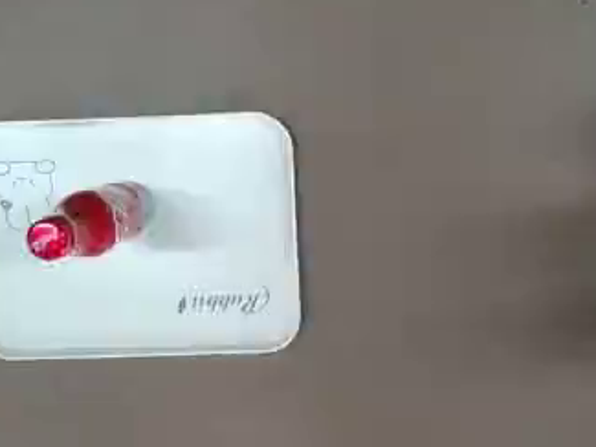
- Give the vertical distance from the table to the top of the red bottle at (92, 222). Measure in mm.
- ~184 mm.
